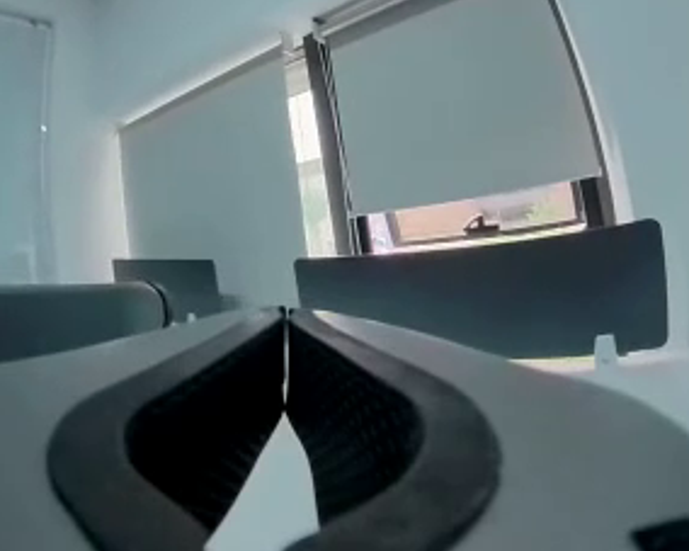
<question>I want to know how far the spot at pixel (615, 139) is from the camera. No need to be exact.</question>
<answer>62 centimeters.</answer>
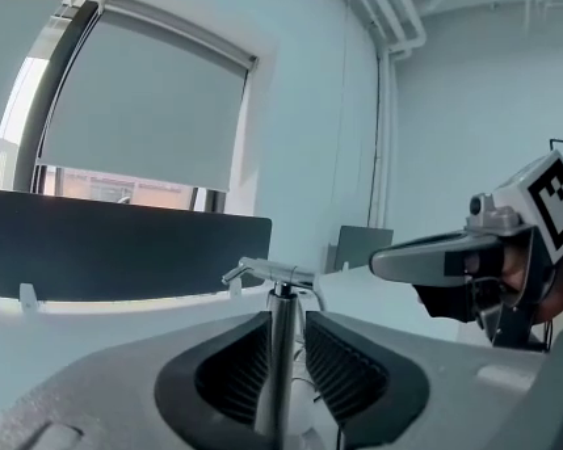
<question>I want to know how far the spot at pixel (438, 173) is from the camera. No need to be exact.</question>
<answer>127 centimeters.</answer>
